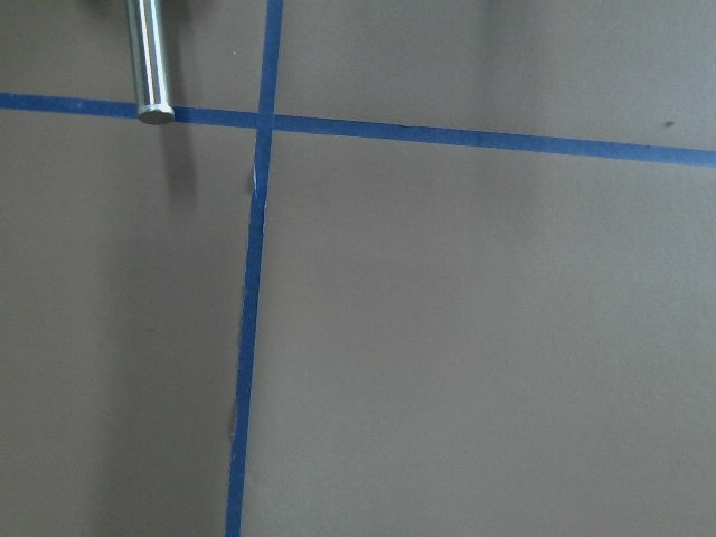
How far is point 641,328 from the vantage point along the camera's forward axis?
33.7 centimetres

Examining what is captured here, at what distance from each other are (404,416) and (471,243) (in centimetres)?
12.0

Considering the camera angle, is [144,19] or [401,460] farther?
[401,460]

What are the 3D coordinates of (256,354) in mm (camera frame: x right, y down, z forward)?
(-66, 56, 332)

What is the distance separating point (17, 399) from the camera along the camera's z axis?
32.9cm

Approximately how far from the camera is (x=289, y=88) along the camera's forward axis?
1.084 ft

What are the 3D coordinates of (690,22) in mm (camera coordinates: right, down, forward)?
(215, -158, 334)

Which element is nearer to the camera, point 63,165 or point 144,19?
point 144,19

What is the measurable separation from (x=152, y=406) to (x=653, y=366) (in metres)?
0.33

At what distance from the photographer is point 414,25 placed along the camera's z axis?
1.089ft

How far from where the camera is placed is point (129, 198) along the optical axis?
1.080 feet

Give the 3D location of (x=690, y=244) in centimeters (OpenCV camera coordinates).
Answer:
(21.6, -1.5, 33.7)

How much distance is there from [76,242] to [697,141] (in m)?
0.41

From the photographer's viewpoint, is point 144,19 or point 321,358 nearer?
point 144,19

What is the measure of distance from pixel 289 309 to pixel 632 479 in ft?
0.82

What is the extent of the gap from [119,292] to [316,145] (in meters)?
0.16

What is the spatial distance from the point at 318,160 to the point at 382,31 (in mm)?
92

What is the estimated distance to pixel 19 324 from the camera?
1.078ft

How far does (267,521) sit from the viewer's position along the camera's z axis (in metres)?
0.33

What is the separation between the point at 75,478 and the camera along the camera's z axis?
0.33m

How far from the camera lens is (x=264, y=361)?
33.2cm
